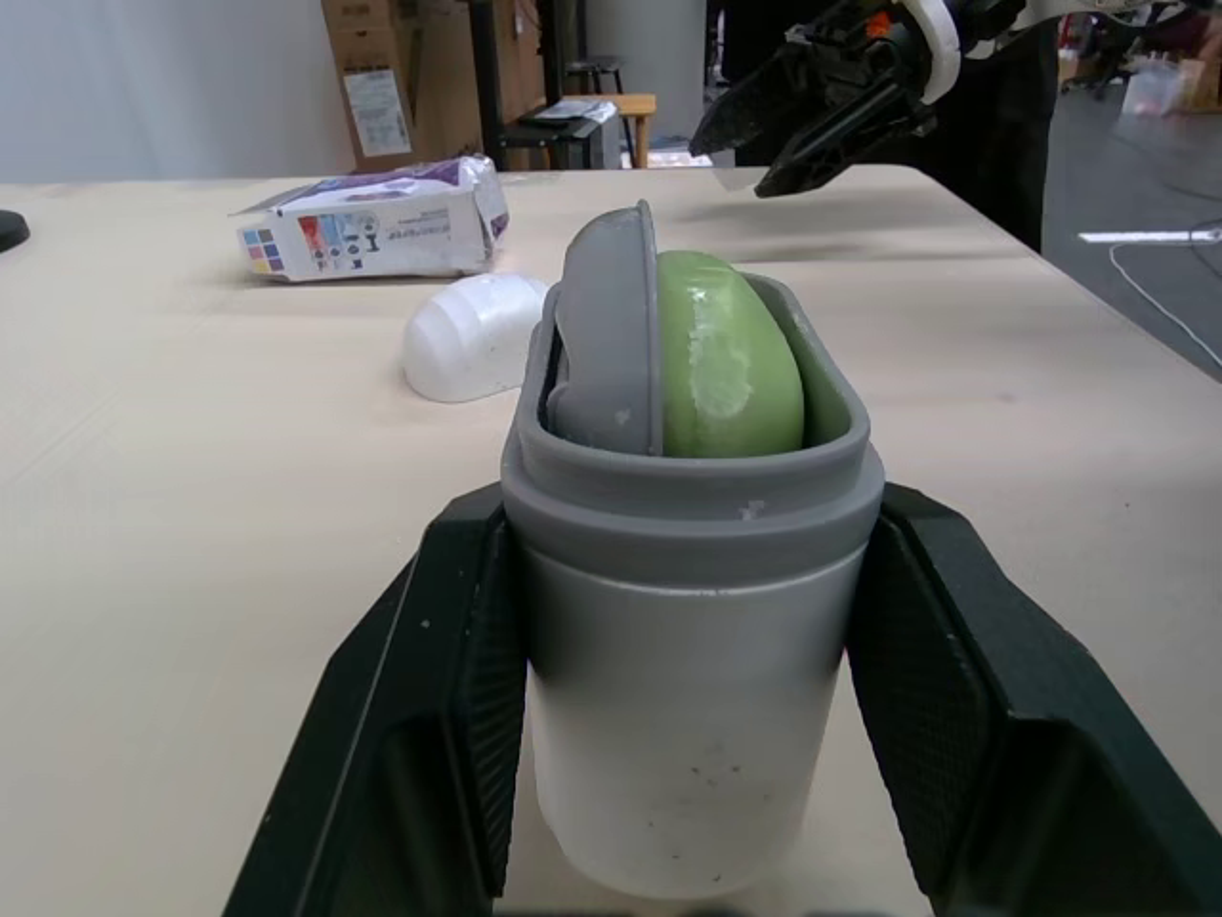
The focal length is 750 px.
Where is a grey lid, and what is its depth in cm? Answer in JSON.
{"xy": [604, 400], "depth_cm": 7.7}
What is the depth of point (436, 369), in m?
0.256
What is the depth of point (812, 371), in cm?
8.7
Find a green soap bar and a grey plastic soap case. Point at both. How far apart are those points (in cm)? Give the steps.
Green soap bar: pixel (732, 383), depth ≈ 8.0 cm
Grey plastic soap case: pixel (690, 583), depth ≈ 7.1 cm
Offset across the image ≈ 2.1 cm
Depth offset = 8.0 - 7.1 = 0.9 cm
Straight-line distance = √(offset across the image² + depth offset²) = √(2.1² + 0.9²) = 2.3 cm
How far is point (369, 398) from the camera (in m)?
0.263
